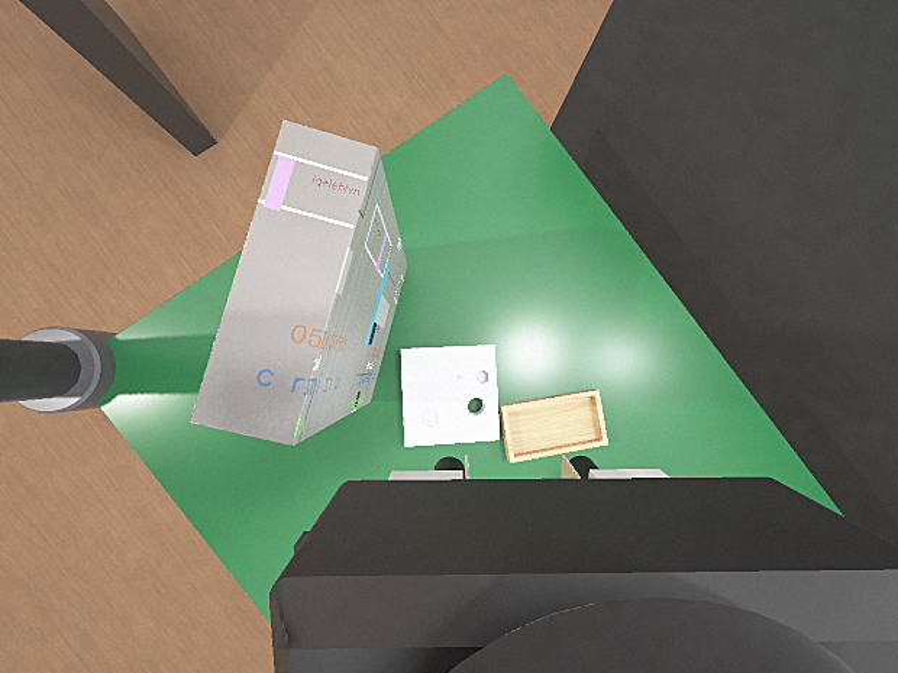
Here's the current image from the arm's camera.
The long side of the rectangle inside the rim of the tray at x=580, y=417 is 11 centimetres.
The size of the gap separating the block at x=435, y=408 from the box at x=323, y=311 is 2 centimetres.
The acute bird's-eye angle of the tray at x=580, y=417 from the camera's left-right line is 9°.
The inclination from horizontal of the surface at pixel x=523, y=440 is 0°.
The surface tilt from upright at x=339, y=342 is 0°.
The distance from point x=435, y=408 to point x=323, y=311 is 22 centimetres.
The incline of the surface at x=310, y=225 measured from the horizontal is 0°.
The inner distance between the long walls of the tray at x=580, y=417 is 5 centimetres.
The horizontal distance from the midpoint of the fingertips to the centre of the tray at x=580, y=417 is 12 centimetres.
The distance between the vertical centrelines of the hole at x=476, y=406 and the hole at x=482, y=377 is 3 centimetres.
